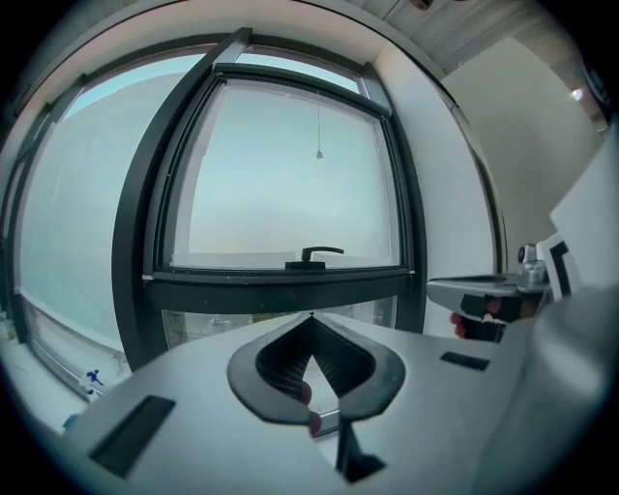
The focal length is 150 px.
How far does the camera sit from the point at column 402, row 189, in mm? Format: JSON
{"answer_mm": 510}
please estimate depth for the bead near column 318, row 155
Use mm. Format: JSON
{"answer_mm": 496}
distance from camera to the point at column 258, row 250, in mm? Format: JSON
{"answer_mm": 401}
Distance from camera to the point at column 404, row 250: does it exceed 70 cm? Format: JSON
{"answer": false}
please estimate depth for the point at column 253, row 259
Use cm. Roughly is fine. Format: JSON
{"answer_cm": 39}
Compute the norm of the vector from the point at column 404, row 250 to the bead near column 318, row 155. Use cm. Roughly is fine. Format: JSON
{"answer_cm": 49}
